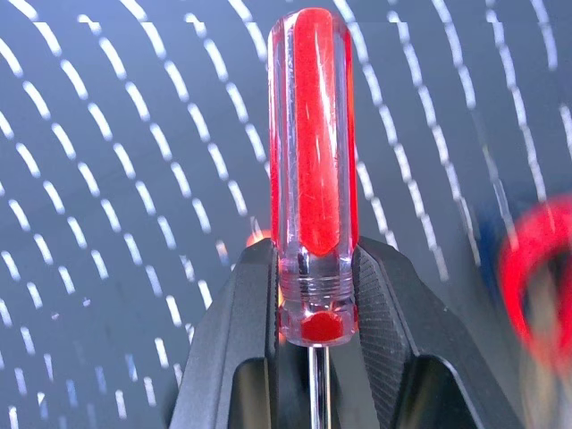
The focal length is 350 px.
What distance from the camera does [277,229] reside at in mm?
98

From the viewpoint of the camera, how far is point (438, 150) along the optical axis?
162mm

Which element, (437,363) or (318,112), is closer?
(437,363)

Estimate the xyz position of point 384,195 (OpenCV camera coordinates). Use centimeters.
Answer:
(4.6, -1.0, 16.4)

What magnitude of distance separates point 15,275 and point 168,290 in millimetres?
77

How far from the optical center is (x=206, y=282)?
0.572ft

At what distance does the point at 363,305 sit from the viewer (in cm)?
8.6

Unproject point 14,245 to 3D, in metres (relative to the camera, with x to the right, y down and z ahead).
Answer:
(-0.133, 0.014, 0.170)

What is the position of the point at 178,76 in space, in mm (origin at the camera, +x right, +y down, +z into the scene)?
(-48, -62, 156)

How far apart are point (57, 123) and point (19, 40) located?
37 mm

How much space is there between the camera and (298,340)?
9.3cm

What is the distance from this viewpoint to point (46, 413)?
18.8 centimetres

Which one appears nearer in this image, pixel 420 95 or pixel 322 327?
pixel 322 327

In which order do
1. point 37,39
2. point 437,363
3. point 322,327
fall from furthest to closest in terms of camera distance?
1. point 37,39
2. point 322,327
3. point 437,363

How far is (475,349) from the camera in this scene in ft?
0.198

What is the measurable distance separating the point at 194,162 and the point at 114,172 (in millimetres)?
38

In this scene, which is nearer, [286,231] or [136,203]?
[286,231]

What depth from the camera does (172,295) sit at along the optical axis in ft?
0.575

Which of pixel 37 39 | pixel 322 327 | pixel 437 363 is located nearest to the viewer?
pixel 437 363

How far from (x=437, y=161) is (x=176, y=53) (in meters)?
0.127

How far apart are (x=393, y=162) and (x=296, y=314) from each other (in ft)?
0.321

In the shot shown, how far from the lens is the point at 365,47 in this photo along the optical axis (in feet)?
0.497
